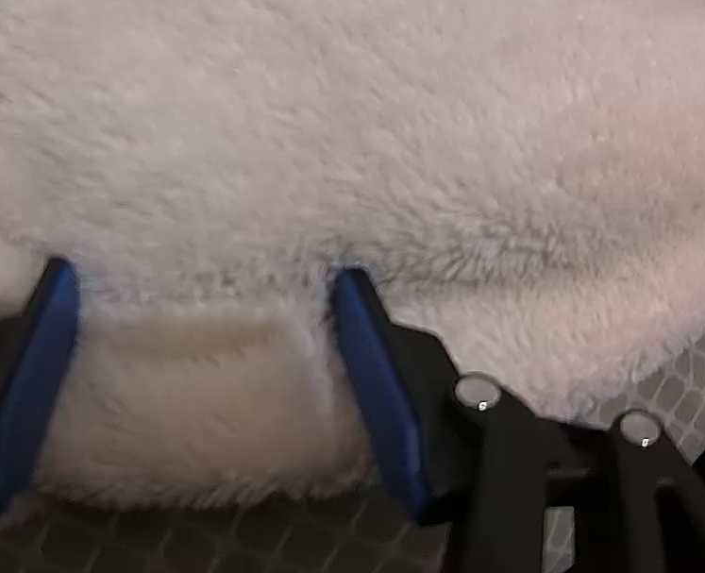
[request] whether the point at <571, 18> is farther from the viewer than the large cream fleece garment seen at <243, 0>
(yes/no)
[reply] Yes
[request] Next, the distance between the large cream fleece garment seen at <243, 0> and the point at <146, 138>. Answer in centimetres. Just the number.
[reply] 3.5
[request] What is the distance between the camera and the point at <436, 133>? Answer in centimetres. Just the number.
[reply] 11.3
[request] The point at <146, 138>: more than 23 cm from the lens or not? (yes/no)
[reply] No
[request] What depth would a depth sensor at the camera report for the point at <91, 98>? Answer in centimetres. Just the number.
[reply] 9.3
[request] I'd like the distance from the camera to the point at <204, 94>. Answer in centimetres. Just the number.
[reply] 10.0
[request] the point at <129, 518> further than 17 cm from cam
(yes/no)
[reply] No
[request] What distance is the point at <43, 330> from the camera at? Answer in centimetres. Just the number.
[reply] 8.4
